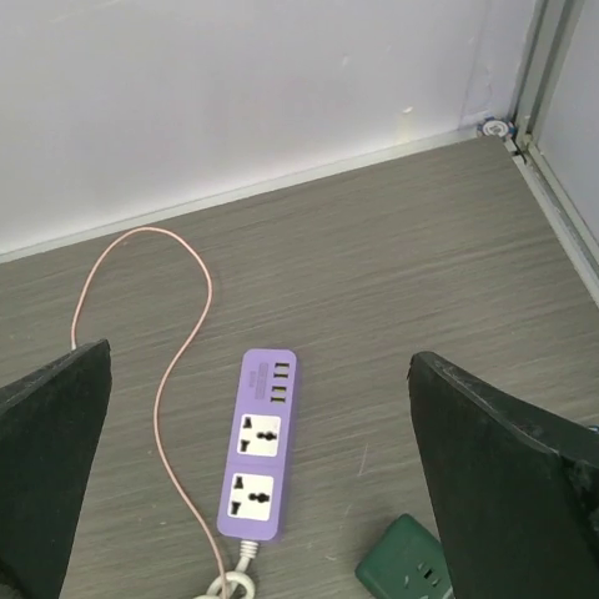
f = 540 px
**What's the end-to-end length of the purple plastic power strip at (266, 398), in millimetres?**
roughly 157 mm

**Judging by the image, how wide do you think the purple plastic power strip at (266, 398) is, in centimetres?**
roughly 4.9 cm

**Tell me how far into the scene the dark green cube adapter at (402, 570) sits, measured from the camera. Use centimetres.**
roughly 35.7 cm

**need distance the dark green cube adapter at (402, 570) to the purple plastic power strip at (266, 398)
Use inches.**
roughly 6.6 in

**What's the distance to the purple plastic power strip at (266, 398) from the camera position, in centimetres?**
roughly 46.2 cm

